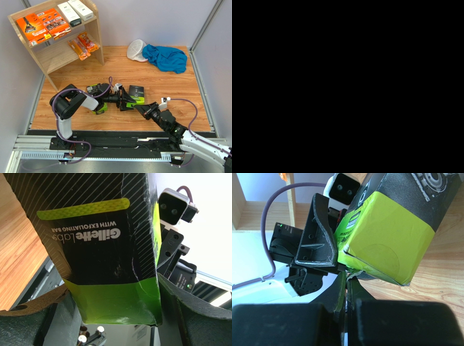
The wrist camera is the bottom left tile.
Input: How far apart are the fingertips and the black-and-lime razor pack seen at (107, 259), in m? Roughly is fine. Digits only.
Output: 0.07
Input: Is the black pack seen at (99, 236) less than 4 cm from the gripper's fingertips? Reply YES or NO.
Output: NO
